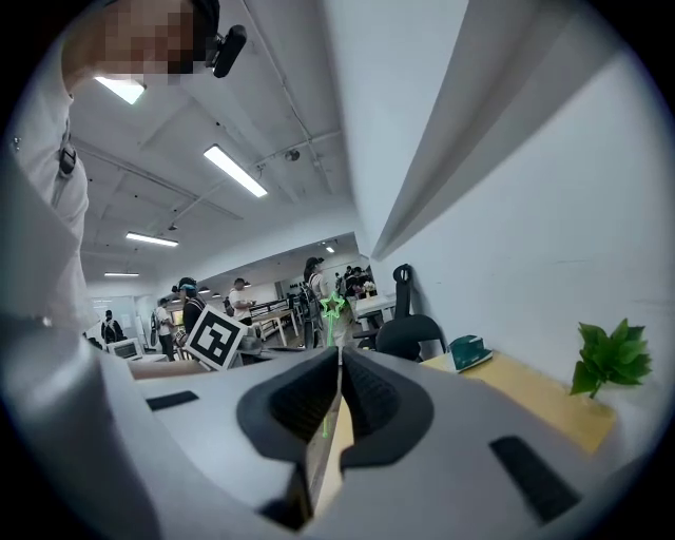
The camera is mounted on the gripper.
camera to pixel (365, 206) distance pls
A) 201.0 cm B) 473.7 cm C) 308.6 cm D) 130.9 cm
A) 201.0 cm
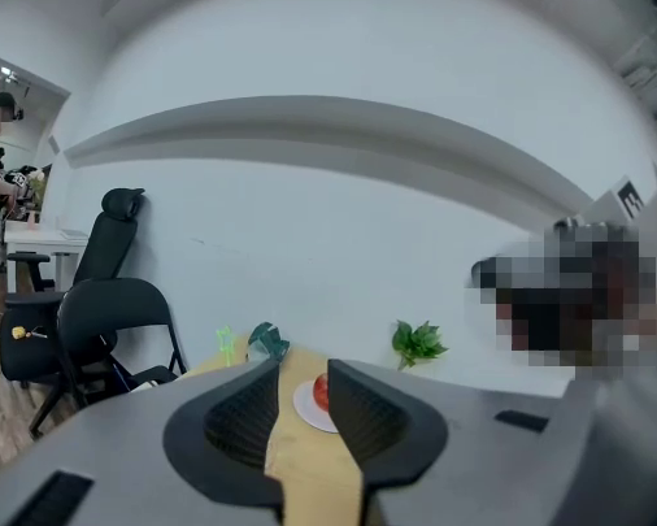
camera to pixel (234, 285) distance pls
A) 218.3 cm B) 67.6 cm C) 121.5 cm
B) 67.6 cm
